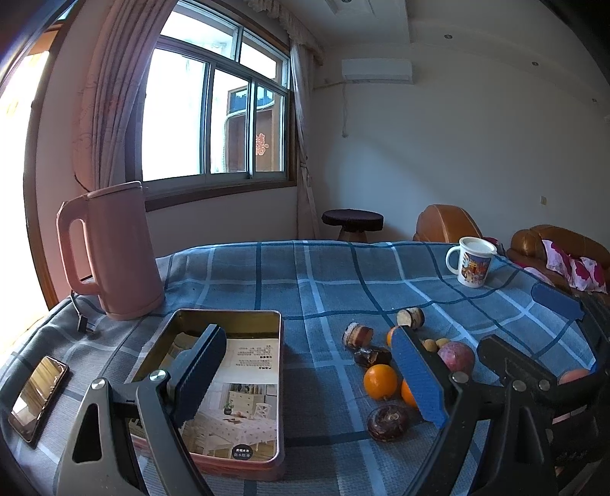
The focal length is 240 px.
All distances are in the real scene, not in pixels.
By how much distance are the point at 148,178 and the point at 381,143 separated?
227.6 centimetres

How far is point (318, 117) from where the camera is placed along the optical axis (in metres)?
2.409

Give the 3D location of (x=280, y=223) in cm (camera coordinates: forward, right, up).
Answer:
(232.7, -27.2, 39.5)

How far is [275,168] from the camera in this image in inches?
90.46

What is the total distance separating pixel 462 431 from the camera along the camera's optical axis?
0.148 ft

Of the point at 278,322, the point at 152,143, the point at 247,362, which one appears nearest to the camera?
the point at 247,362

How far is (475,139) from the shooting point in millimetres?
1801

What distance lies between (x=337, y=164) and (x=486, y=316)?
2.538 m

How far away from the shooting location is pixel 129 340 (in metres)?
0.261

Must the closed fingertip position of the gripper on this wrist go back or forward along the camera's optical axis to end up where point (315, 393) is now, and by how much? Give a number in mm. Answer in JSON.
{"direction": "forward", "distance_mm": 94}

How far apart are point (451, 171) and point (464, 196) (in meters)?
0.312

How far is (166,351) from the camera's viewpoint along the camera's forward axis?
24.5 centimetres

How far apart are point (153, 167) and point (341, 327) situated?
1.309 metres

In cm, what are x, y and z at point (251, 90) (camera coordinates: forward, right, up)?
(157.0, -47.7, 147.3)

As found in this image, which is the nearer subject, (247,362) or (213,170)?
(247,362)

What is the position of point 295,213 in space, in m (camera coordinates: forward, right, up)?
(2.610, -0.129, 0.565)

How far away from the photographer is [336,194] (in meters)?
2.680

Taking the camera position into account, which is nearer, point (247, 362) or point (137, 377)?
point (137, 377)

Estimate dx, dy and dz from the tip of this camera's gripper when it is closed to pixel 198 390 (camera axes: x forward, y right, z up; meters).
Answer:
(-0.050, -0.045, -0.019)

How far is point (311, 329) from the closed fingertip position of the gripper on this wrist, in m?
0.212

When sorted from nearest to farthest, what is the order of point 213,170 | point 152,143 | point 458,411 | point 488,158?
point 458,411, point 152,143, point 213,170, point 488,158

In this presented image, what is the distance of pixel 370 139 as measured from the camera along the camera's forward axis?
2.297 meters

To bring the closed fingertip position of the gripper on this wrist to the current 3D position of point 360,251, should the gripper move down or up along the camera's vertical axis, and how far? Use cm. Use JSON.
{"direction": "up", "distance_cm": 6.1}

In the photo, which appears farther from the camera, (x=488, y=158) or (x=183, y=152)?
(x=488, y=158)

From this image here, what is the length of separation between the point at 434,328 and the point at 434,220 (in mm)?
1406

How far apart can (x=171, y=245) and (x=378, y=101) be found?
249.7 centimetres

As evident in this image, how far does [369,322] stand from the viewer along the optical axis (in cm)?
34.8
